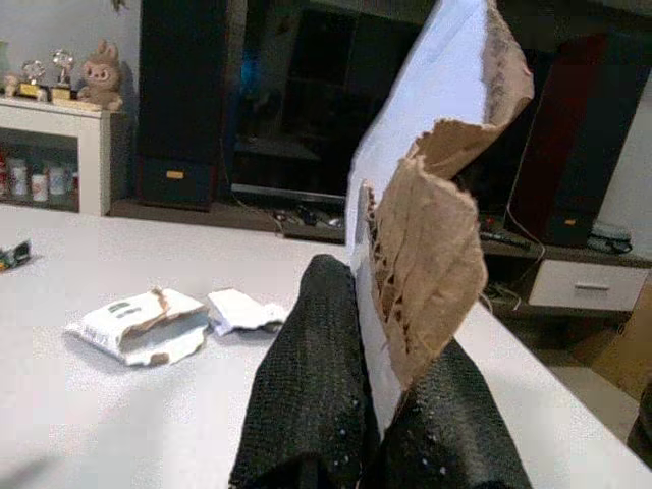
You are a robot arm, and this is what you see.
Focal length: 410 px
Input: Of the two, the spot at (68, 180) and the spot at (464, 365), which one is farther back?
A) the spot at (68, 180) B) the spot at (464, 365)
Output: A) the spot at (68, 180)
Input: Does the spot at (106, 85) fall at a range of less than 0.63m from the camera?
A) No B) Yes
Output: A) No
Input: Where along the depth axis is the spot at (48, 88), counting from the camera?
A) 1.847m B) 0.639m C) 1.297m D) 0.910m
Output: C) 1.297m
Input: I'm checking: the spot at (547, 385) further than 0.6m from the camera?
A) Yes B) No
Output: B) No
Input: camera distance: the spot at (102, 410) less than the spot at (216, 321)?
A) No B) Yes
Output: B) Yes
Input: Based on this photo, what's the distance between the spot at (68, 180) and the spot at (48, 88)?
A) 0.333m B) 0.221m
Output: A) 0.333m
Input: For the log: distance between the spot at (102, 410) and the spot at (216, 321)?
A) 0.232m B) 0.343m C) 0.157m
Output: C) 0.157m
